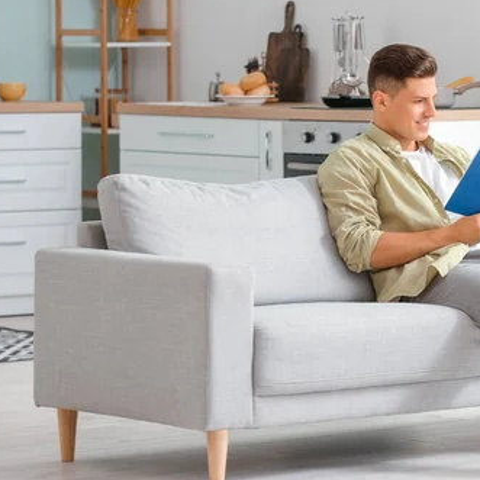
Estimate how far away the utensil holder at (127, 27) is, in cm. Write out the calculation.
Opposite edges: (127, 8), (127, 41)
Real span ≈ 14.6 cm
Apparent span = 41 - 8 = 33 px
Focal length ≈ 2200 px
Depth = focal length * real span / apparent span = 2200 * 14.6 / 33 = 973.3 cm
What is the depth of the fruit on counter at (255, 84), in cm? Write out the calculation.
Opposite edges: (240, 88), (265, 74)
Real span ≈ 10.7 cm
Apparent span = sqrt((265 - 240)^2 + (88 - 74)^2) = 29 px
Depth = focal length * real span / apparent span = 2200 * 10.7 / 29 = 811.7 cm
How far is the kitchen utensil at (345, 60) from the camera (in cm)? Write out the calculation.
Opposite edges: (347, 15), (347, 96)
Real span ≈ 30.3 cm
Apparent span = 96 - 15 = 81 px
Depth = focal length * real span / apparent span = 2200 * 30.3 / 81 = 823.0 cm
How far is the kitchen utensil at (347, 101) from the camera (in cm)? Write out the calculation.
Opposite edges: (322, 101), (371, 101)
Real span ≈ 17.4 cm
Apparent span = 371 - 322 = 49 px
Depth = focal length * real span / apparent span = 2200 * 17.4 / 49 = 781.2 cm
